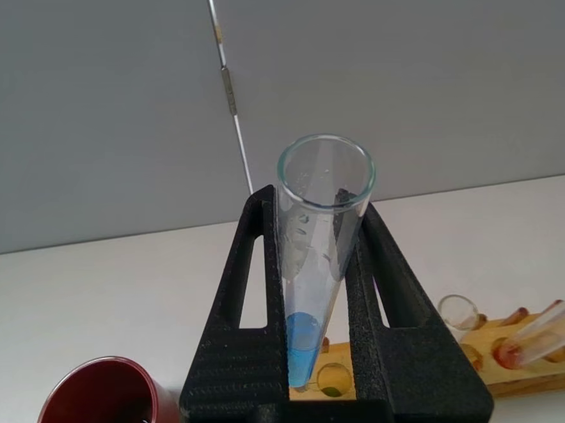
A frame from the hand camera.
1. Now find how far point (58, 183) is from point (183, 55).
(A) 11.0in
(B) 7.4in
B
2. what depth is point (183, 55) at
(A) 11.6in
(B) 18.0in
(C) 27.7in
(D) 7.5in
A
3. If I'm looking through this camera, how far away is point (554, 76)?
(A) 53.3in
(B) 14.0in
(C) 27.3in
B
4. Range to point (38, 261)?
(A) 96.0in
(B) 31.6in
(C) 55.1in
(D) 18.1in
D
5. Range to point (337, 383)?
(A) 4.9in
(B) 2.2in
(C) 10.7in
C
6. Give me the depth of point (58, 183).
(A) 15.2in
(B) 10.0in
A
